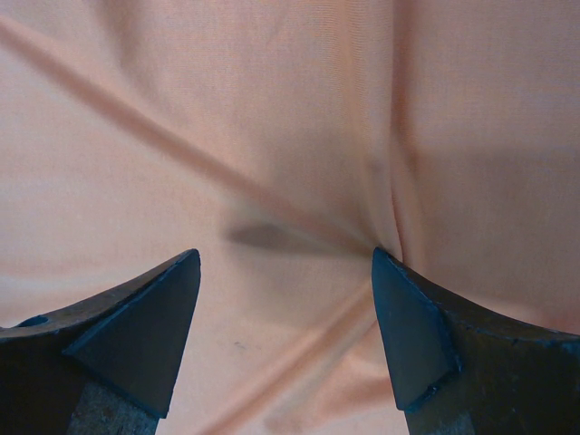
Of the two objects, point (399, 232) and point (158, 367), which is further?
point (399, 232)

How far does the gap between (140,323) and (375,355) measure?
0.120m

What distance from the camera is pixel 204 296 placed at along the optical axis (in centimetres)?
18.6

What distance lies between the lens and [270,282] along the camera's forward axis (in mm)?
170

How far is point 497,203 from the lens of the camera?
128 mm

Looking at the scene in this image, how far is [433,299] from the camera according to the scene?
9.1 cm

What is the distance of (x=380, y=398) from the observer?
7.31 inches

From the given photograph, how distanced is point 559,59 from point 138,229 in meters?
0.182

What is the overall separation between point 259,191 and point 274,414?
5.72 inches

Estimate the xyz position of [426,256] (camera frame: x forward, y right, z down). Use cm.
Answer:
(14.4, 5.2, 1.7)

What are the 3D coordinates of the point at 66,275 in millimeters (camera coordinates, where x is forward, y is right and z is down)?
(208, -136, 35)

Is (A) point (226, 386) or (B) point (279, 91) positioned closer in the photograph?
(B) point (279, 91)

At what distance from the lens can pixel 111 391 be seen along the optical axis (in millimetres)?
80

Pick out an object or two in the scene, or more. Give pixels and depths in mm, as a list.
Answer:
- cloth [290, 136]: 137 mm

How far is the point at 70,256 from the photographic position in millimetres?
200

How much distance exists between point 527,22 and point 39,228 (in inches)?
9.43

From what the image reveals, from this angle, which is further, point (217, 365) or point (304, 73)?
point (217, 365)

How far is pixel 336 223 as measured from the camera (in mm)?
148
